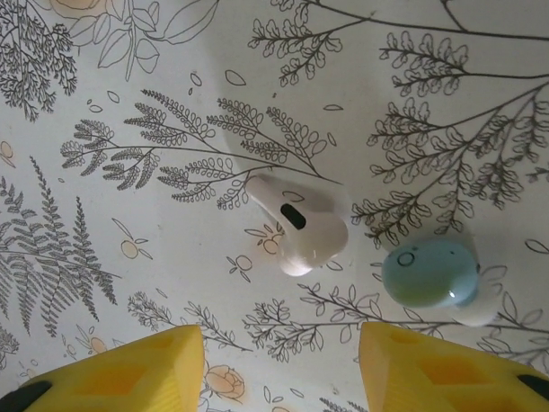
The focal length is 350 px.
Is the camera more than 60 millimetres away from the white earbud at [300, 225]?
yes
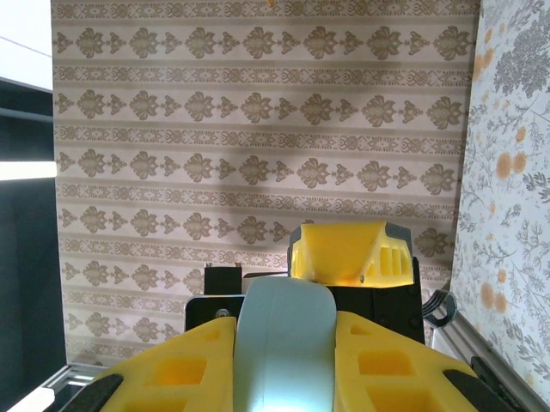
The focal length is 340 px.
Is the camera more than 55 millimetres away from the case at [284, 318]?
yes
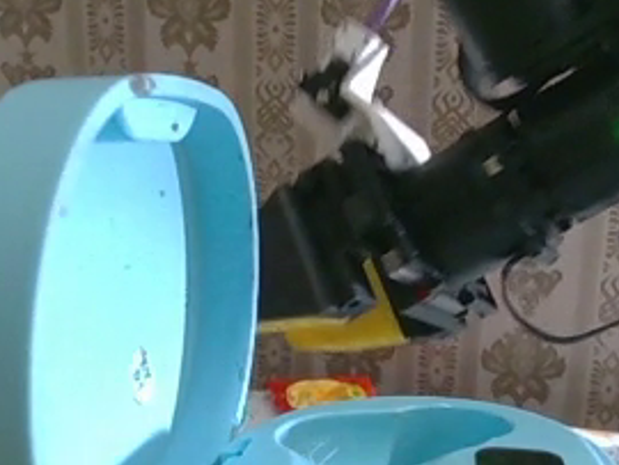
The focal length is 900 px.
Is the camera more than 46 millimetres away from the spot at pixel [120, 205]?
yes
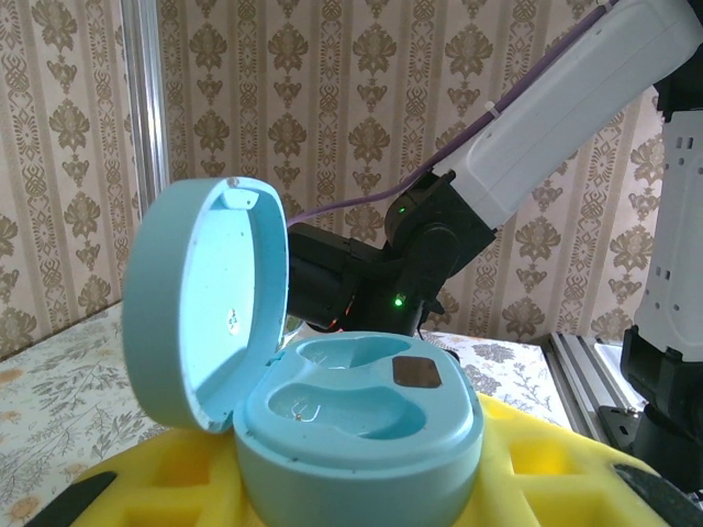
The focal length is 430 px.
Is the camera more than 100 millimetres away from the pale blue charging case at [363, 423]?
no
